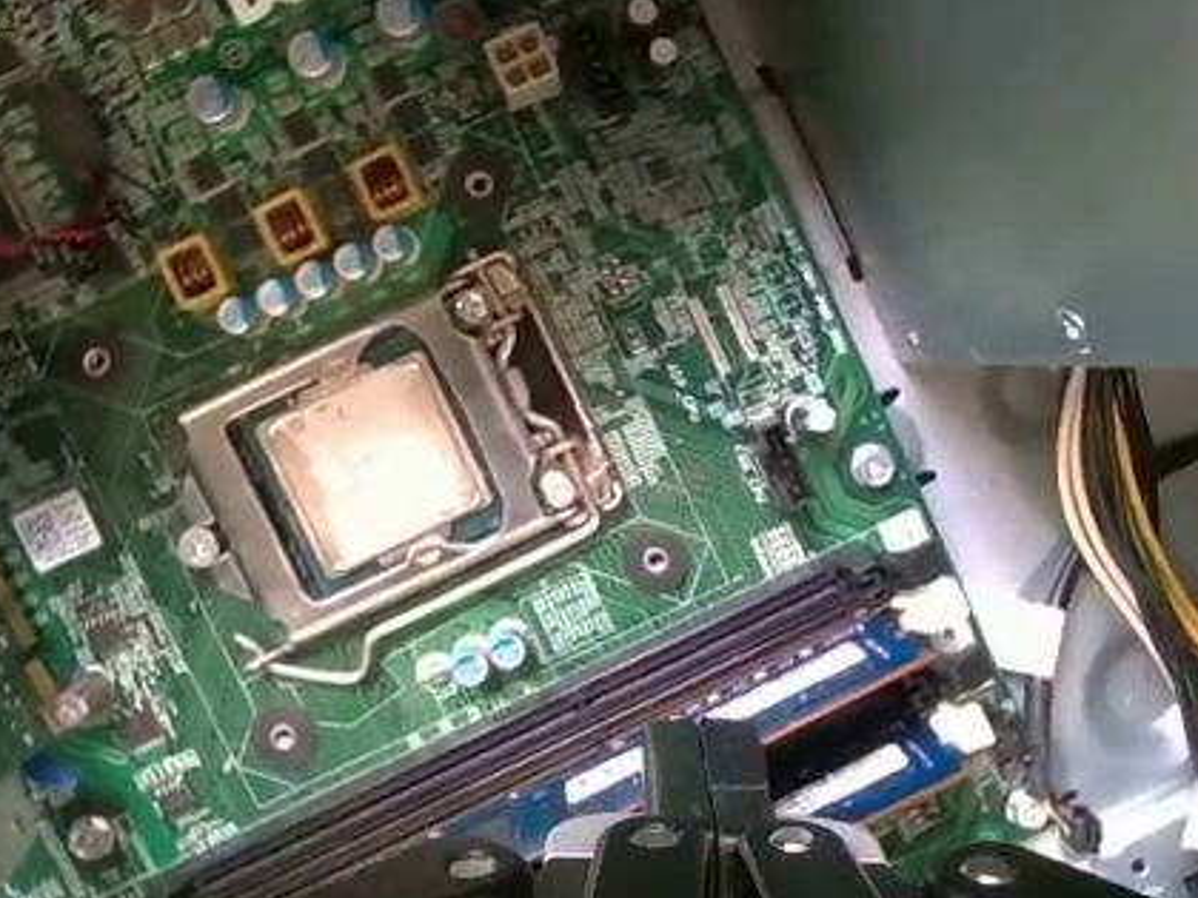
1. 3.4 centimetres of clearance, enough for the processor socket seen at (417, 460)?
No.
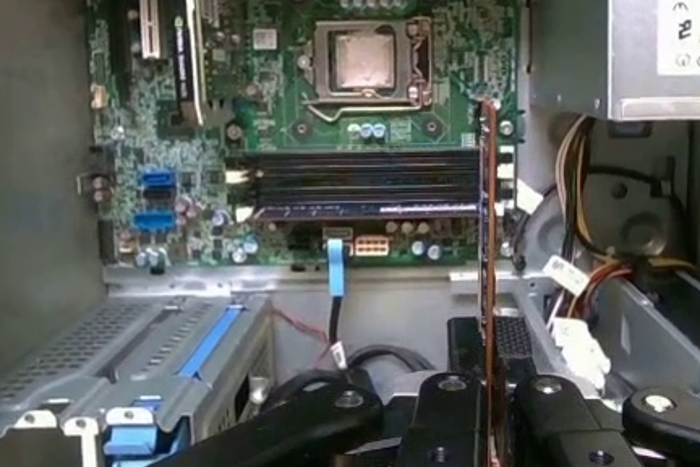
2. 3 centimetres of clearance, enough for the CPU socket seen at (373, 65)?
No.
